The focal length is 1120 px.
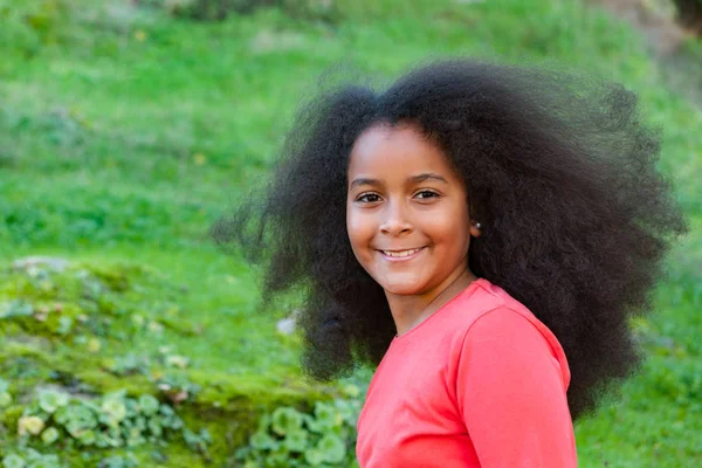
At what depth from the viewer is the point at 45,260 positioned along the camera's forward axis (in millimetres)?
5797

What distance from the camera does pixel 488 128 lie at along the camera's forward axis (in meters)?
2.62

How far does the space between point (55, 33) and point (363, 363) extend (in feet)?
37.9

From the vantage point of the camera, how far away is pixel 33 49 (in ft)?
43.6

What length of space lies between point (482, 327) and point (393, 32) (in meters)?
14.1

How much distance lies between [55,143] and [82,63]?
3.16m

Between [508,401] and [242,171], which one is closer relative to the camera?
[508,401]

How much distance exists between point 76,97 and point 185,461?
823cm

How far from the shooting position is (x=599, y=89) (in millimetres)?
2947

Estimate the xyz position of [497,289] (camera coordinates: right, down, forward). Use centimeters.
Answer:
(32, 12, 247)

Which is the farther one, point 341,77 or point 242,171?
point 242,171

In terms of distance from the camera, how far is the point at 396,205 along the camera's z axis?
249cm

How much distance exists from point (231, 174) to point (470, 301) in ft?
27.0

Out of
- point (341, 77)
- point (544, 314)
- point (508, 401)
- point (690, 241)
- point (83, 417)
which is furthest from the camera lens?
point (690, 241)

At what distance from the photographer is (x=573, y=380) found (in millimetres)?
2875

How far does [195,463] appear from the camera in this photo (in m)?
4.39

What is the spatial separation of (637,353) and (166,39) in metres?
12.2

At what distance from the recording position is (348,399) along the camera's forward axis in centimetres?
489

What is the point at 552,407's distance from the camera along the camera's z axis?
215 cm

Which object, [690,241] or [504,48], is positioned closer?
[690,241]

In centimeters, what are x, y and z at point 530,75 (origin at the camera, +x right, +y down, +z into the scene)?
(45, -39, 278)

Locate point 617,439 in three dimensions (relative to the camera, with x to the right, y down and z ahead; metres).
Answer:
(1.22, 0.94, 5.11)

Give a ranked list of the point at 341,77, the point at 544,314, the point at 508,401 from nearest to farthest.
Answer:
1. the point at 508,401
2. the point at 544,314
3. the point at 341,77
